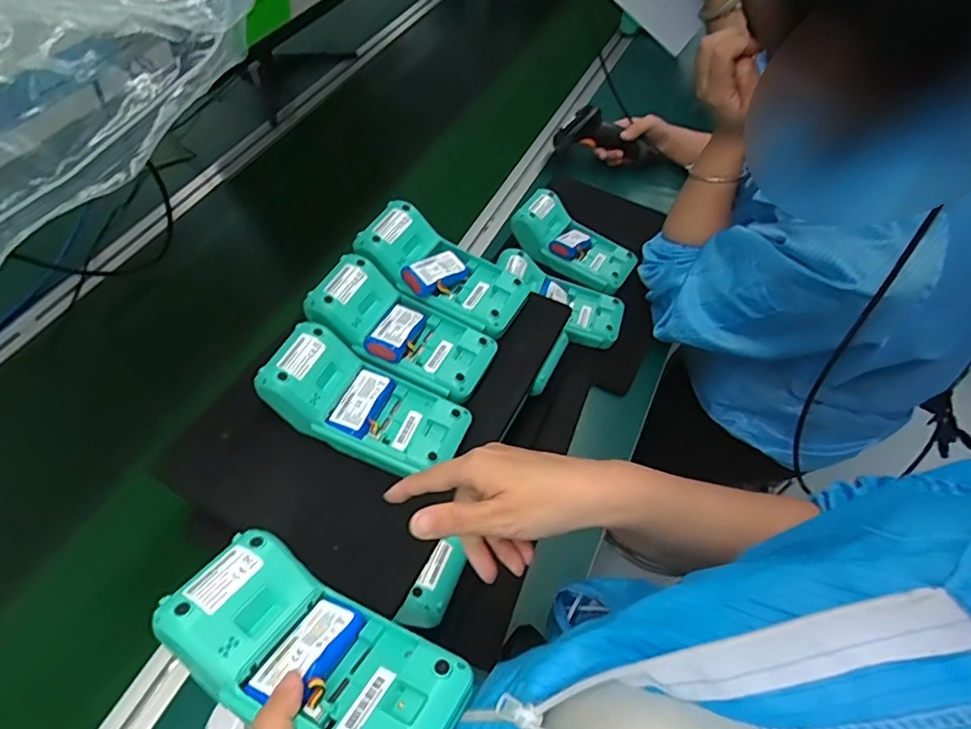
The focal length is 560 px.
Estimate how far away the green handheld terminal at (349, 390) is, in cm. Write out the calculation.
Endpoints: (272, 356), (449, 459)
Actual size ≈ 18.1 cm
Size in pixels = sqrt((449 - 272)^2 + (459 - 356)^2) = 205 px
Depth = focal length * actual size / size in pixels = 560 * 18.1 / 205 = 49.4 cm
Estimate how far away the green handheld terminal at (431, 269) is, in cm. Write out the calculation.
Endpoints: (371, 223), (511, 322)
Actual size ≈ 17.6 cm
Size in pixels = sqrt((511 - 371)^2 + (322 - 223)^2) = 171 px
Depth = focal length * actual size / size in pixels = 560 * 17.6 / 171 = 57.6 cm
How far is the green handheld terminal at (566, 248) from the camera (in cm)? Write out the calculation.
Endpoints: (519, 208), (621, 286)
Actual size ≈ 18.1 cm
Size in pixels = sqrt((621 - 519)^2 + (286 - 208)^2) = 128 px
Depth = focal length * actual size / size in pixels = 560 * 18.1 / 128 = 79.2 cm
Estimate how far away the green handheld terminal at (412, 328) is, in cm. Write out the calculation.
Endpoints: (321, 281), (480, 381)
Actual size ≈ 17.9 cm
Size in pixels = sqrt((480 - 321)^2 + (381 - 281)^2) = 188 px
Depth = focal length * actual size / size in pixels = 560 * 17.9 / 188 = 53.3 cm
